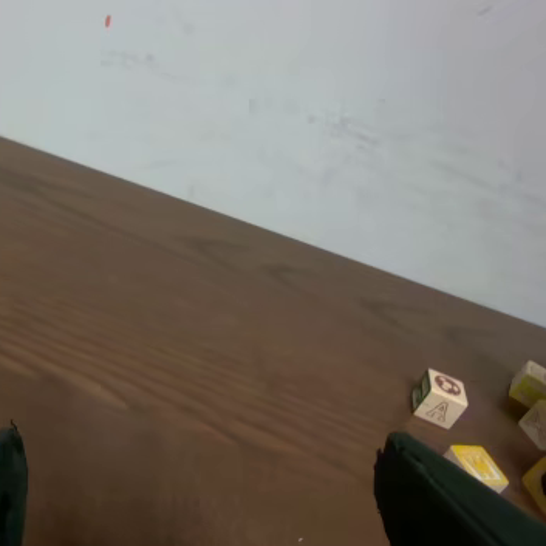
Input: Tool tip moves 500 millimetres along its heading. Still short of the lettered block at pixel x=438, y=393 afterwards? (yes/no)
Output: no
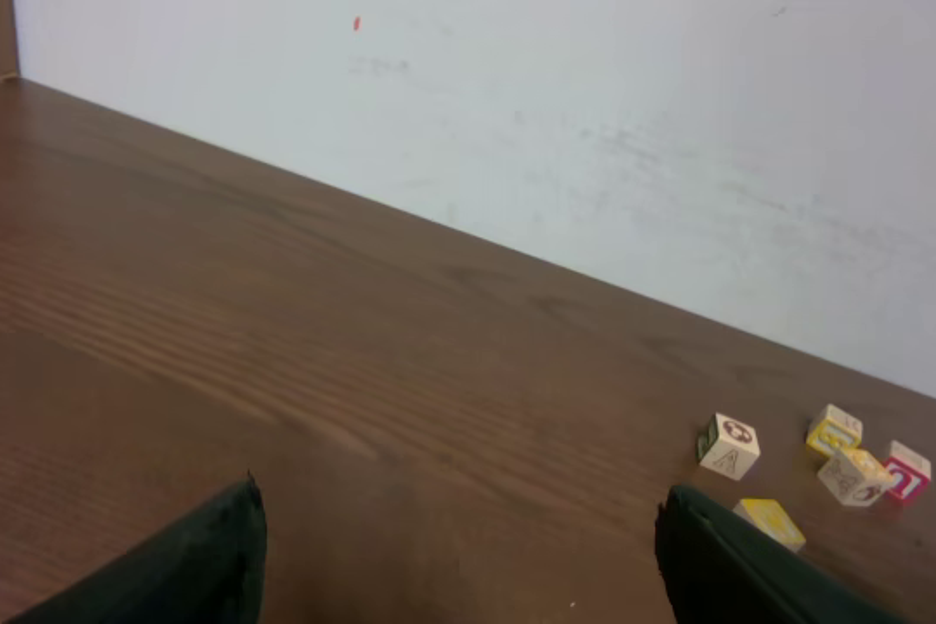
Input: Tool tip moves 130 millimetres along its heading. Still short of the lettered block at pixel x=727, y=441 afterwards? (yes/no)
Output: yes
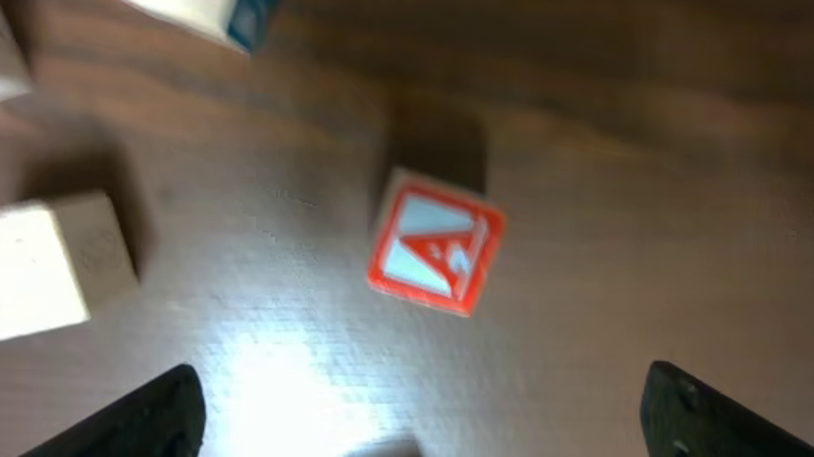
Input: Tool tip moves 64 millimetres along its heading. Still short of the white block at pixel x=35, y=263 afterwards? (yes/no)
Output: no
